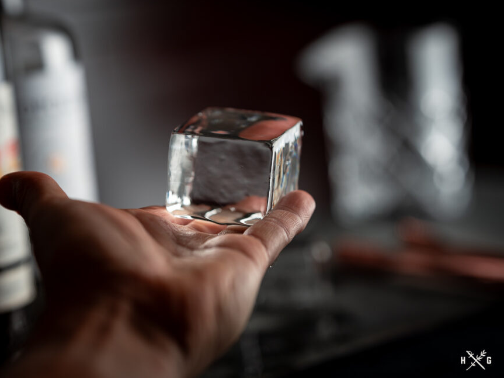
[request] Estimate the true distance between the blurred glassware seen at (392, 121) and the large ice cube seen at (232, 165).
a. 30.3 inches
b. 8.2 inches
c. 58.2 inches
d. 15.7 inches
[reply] d
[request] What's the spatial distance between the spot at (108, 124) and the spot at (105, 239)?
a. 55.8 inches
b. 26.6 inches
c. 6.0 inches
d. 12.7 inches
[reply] d
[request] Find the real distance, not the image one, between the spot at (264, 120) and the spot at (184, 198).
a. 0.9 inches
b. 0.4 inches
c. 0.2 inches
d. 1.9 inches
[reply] d
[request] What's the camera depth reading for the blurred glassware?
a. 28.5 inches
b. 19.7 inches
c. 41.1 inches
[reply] a
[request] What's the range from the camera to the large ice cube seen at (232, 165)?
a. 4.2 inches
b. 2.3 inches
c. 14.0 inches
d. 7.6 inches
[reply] c
